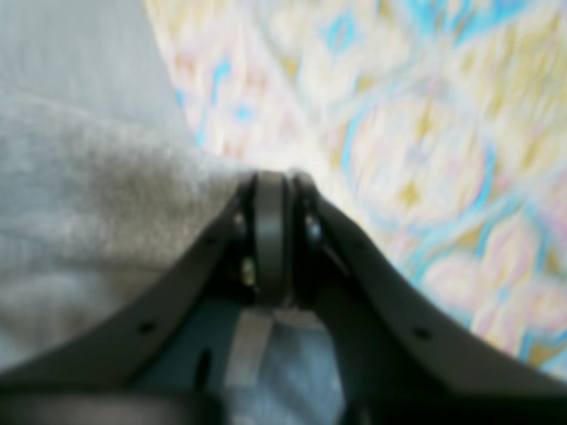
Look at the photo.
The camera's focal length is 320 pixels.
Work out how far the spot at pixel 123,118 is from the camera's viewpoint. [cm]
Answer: 18.5 centimeters, roughly.
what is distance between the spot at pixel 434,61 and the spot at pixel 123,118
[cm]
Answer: Roughly 18.8 centimeters.
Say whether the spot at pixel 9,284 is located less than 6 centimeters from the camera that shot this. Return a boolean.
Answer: False
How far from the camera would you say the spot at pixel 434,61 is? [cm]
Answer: Its depth is about 19.7 centimeters.
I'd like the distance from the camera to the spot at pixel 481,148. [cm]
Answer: Roughly 18.9 centimeters from the viewpoint.
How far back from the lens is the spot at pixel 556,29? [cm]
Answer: The camera is 20.4 centimeters from the spot at pixel 556,29.
